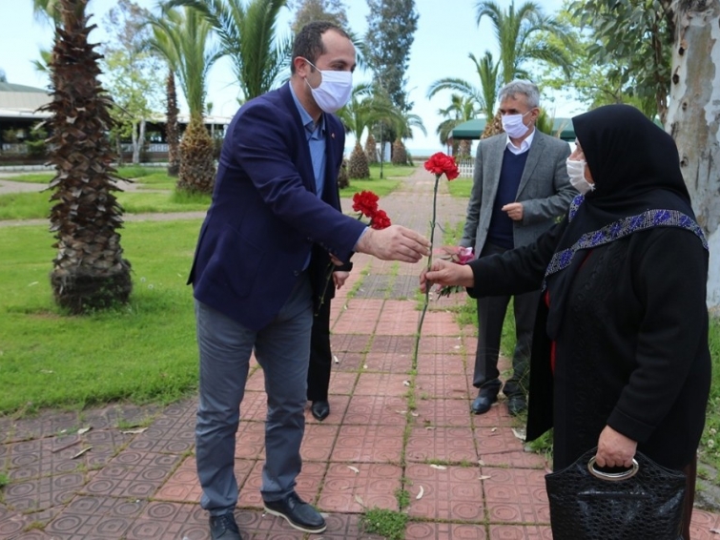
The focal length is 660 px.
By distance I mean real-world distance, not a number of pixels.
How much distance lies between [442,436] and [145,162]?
43.6 metres

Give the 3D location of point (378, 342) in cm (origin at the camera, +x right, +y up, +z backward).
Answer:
(16, -63, -575)

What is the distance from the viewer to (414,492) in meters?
3.27

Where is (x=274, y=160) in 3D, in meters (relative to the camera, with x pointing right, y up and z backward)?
(-0.32, 0.40, -2.46)

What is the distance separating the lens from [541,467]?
349cm

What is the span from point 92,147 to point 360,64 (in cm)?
1160

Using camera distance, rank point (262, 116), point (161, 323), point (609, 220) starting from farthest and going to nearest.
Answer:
1. point (161, 323)
2. point (262, 116)
3. point (609, 220)

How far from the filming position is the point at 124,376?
4691mm

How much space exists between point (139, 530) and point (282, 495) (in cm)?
64

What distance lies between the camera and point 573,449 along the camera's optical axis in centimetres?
219

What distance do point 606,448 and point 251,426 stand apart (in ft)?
8.29

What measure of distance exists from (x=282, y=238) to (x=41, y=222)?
41.2 ft

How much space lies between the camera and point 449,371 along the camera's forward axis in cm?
501

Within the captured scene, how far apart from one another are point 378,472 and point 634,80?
18.3 feet

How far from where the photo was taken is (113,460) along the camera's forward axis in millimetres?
3575

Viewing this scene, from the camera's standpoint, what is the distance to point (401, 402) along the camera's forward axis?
442 cm

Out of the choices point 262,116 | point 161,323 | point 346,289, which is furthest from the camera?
point 346,289

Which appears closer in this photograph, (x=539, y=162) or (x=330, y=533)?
(x=330, y=533)

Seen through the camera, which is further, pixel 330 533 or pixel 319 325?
pixel 319 325

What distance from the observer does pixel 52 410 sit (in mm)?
4246

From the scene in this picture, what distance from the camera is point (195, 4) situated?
572 inches

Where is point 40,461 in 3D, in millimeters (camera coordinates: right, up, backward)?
(-1715, -1027, -3588)

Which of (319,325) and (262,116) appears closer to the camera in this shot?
(262,116)
